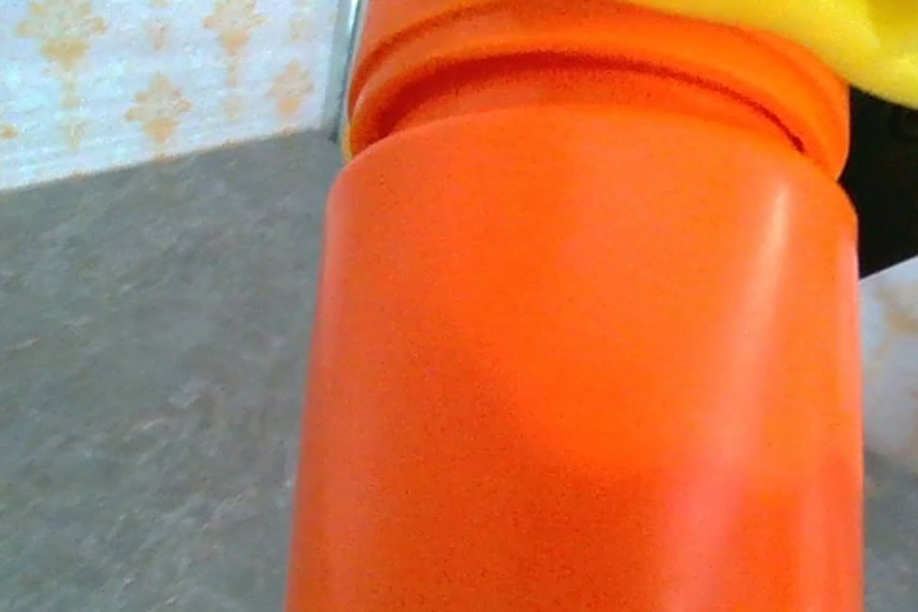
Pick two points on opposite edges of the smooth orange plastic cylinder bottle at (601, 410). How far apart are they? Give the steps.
Actual size ≈ 4.7 cm
Opposite edges: (306, 410), (858, 410)
Apparent size = 858 - 306 = 552 px
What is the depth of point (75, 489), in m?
0.338
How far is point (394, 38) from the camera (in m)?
0.063
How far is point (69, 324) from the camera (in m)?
0.415
